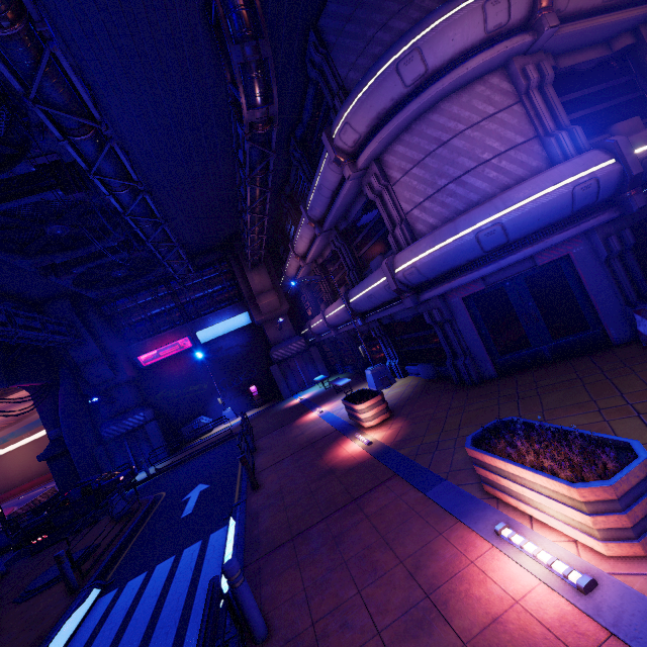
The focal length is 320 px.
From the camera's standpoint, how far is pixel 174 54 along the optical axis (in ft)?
31.2

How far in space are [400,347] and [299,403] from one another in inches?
334

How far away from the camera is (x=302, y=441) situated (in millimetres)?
12281

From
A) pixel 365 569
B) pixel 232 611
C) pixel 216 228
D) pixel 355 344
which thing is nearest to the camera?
pixel 232 611

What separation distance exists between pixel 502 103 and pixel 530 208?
3146 millimetres

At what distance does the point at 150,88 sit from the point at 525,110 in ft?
36.0

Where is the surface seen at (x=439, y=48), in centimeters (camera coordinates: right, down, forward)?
(276, -657, 772)

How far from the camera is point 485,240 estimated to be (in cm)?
793

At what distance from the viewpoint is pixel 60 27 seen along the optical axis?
7.77m

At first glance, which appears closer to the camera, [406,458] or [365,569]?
[365,569]

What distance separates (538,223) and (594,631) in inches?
291

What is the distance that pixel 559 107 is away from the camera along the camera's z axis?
325 inches

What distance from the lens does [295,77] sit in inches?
485

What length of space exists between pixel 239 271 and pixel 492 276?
19355 millimetres

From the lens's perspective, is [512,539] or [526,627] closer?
[526,627]

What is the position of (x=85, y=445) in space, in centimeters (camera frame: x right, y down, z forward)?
(-1586, 811, 2155)

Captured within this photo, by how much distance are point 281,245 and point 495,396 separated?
22.7 metres

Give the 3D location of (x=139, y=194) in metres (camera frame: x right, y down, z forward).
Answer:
(-6.30, -4.40, 11.04)

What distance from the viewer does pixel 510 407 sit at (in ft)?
24.8

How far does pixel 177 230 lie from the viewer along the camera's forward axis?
64.1ft

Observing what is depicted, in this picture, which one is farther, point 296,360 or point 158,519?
point 296,360

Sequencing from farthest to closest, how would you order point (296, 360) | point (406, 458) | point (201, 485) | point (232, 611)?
1. point (296, 360)
2. point (201, 485)
3. point (406, 458)
4. point (232, 611)

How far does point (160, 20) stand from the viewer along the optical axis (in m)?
8.54
